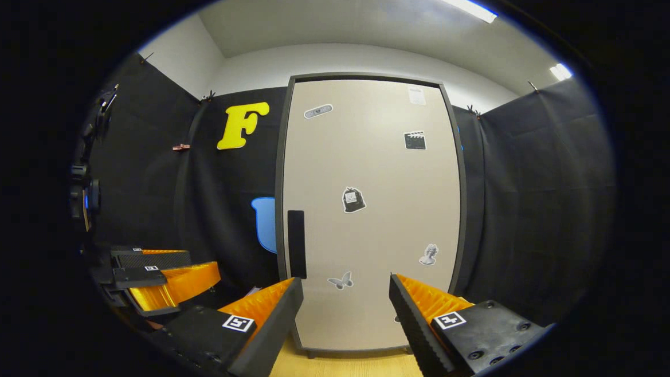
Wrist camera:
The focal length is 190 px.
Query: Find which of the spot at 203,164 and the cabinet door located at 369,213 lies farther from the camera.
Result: spot at 203,164
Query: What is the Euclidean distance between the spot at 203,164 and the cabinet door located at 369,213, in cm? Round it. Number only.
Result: 95
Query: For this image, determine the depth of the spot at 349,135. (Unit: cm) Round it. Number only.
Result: 35
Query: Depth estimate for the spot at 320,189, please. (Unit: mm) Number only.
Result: 346
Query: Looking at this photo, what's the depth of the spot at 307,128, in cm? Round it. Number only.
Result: 36
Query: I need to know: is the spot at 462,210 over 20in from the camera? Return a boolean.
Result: False
